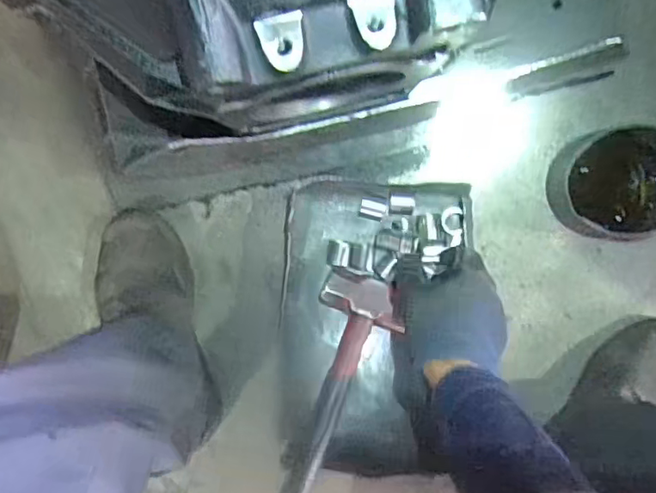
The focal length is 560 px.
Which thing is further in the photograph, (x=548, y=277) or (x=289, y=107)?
(x=548, y=277)

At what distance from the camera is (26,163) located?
637 millimetres

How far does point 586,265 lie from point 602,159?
114 millimetres

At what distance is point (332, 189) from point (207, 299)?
7.43 inches

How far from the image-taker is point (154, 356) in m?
0.522

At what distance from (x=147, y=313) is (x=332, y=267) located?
0.192m

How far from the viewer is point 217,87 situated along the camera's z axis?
29.9cm

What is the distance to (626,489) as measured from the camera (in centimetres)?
44.6

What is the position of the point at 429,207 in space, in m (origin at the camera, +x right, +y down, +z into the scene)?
(0.110, -0.042, 0.606)

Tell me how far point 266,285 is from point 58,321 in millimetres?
241

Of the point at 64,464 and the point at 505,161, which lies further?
the point at 505,161

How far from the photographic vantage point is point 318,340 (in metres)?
0.614

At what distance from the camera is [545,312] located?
61.6 centimetres

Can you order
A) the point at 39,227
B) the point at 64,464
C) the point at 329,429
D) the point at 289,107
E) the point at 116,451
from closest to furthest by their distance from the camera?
the point at 64,464
the point at 116,451
the point at 289,107
the point at 329,429
the point at 39,227

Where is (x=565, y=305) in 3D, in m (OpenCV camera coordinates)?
(0.262, 0.065, 0.615)

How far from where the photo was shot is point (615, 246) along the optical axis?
599 mm

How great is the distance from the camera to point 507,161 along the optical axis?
603 millimetres

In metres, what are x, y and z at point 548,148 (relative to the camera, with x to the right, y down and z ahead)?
(0.238, -0.106, 0.606)

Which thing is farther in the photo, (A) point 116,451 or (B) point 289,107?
(B) point 289,107

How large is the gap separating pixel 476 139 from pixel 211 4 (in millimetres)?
388

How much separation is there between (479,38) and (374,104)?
12.7 cm

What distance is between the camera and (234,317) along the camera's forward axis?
0.637 meters

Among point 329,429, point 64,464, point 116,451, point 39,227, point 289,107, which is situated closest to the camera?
point 64,464
